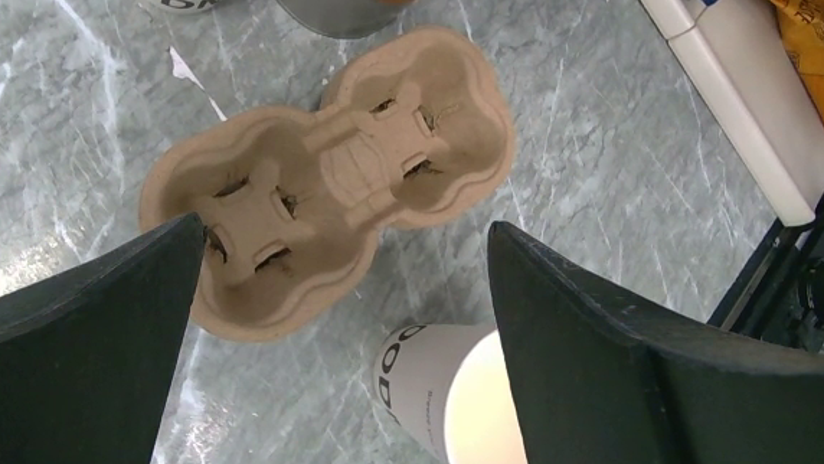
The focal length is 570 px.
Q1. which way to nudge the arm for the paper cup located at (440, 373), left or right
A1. Right.

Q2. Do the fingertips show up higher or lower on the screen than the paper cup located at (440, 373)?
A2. Higher.

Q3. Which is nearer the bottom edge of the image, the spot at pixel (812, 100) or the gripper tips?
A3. The gripper tips.

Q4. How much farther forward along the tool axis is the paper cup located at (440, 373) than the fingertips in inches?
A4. Roughly 0.6 in.

